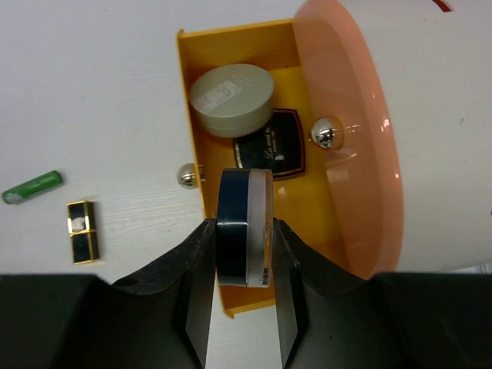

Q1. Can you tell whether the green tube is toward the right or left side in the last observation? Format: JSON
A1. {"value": "left"}

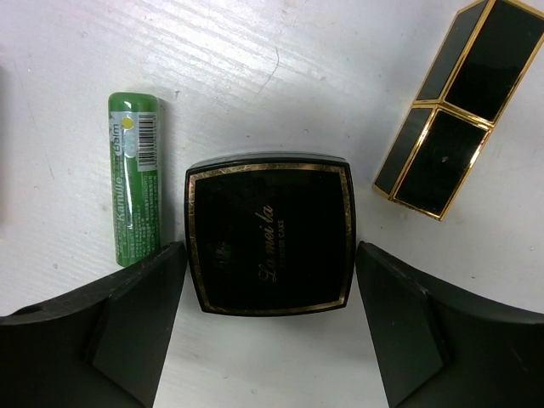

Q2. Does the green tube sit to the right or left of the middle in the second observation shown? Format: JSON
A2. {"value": "left"}

